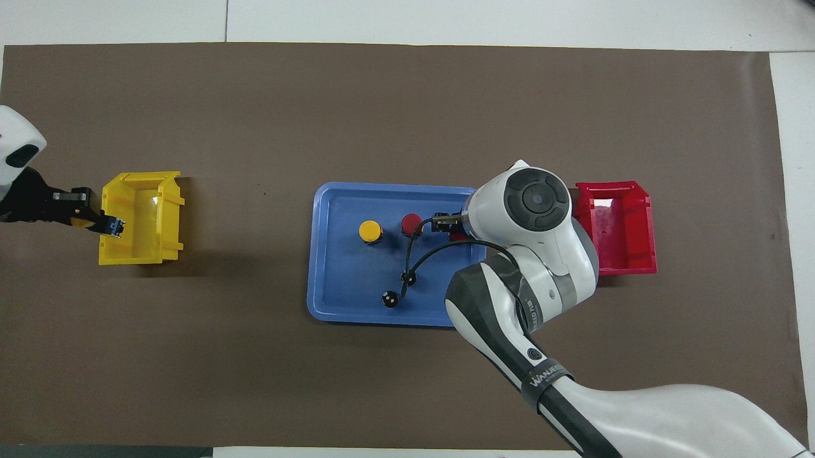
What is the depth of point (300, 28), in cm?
91.0
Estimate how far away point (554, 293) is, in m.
0.470
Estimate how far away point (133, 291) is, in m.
0.844
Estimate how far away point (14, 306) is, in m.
0.842
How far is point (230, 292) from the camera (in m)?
0.841
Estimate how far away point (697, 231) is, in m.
0.856
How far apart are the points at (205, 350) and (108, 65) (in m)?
0.618
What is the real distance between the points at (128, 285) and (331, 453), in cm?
50.5
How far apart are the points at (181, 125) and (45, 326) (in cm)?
46.5
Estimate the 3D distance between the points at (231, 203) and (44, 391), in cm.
49.1
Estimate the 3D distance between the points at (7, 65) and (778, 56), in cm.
160.4
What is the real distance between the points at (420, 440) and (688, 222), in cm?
66.5
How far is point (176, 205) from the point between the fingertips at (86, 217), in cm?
18.1
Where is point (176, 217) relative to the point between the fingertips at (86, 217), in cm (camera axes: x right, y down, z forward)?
4.0, -0.6, 18.1
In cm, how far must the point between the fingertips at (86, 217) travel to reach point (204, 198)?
22.1
